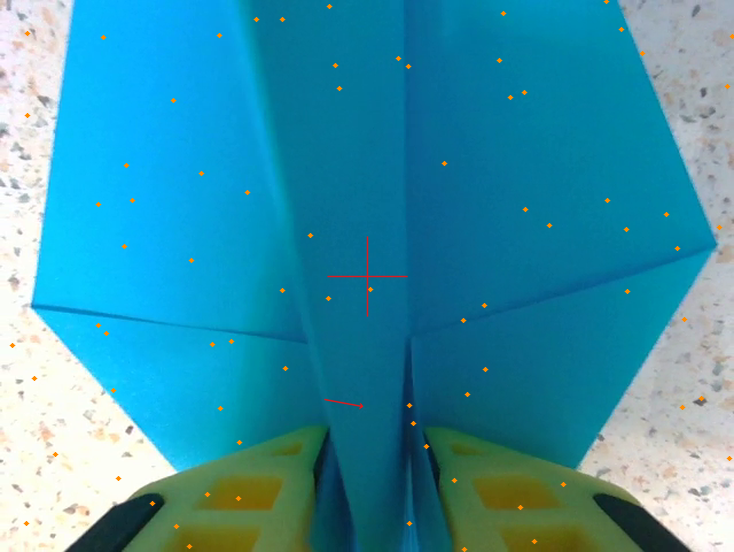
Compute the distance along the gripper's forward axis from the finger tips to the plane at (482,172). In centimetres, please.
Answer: 1.7cm.
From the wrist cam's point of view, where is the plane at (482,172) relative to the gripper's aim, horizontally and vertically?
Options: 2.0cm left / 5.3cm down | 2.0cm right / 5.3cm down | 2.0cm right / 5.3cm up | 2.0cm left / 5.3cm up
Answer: 2.0cm right / 5.3cm up
